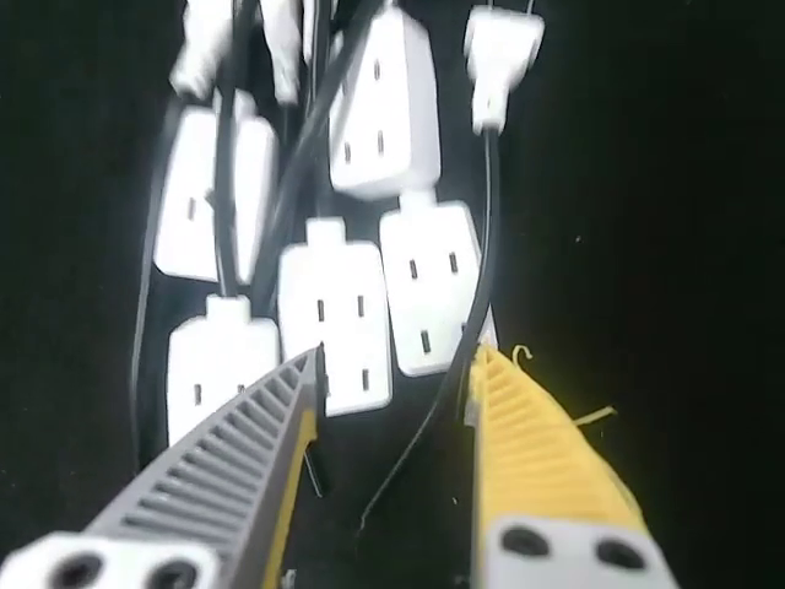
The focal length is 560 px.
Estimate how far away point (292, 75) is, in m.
0.17
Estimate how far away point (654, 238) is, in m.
0.18
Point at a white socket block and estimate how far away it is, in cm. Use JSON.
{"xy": [385, 152], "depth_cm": 16.3}
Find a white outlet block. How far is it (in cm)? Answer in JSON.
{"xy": [331, 279], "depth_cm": 16.3}
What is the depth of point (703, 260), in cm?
17.9
